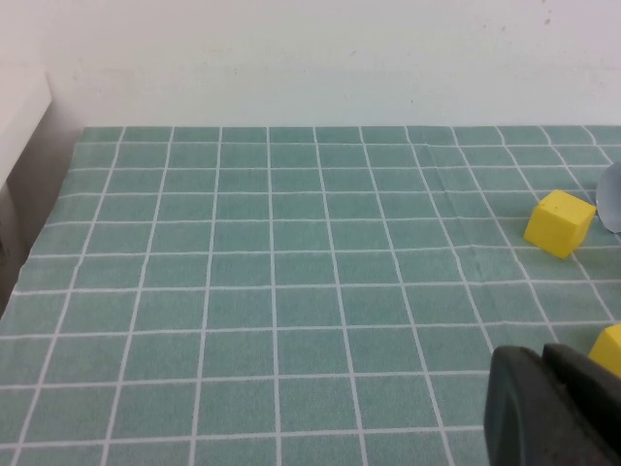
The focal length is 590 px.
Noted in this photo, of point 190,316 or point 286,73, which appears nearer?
point 190,316

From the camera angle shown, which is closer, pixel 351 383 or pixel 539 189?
pixel 351 383

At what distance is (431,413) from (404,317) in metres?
0.083

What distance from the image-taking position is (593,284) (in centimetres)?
48.0

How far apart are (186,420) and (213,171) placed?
0.950 feet

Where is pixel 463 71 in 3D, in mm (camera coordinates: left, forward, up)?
(-164, 647, 184)

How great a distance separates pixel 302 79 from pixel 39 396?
1.350ft

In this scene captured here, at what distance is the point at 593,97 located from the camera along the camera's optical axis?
682 mm

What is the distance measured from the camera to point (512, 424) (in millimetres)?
97

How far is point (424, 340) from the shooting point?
0.426 meters

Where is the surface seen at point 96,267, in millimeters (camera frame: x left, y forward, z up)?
(172, 472, -22)

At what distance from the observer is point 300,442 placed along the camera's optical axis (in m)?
0.359

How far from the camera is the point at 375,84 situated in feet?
2.131

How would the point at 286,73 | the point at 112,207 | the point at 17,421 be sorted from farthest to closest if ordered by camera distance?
1. the point at 286,73
2. the point at 112,207
3. the point at 17,421

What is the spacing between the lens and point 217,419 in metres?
0.368

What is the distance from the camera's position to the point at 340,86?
64.8 cm

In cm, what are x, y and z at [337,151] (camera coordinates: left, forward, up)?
(-2.6, 63.2, 9.5)

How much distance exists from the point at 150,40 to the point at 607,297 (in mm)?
483

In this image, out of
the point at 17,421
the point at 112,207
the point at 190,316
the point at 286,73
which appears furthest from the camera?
the point at 286,73

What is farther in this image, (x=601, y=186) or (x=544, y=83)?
(x=544, y=83)

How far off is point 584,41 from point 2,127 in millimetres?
586

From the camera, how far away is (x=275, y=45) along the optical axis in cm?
61.1

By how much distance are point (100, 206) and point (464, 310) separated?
0.330 m
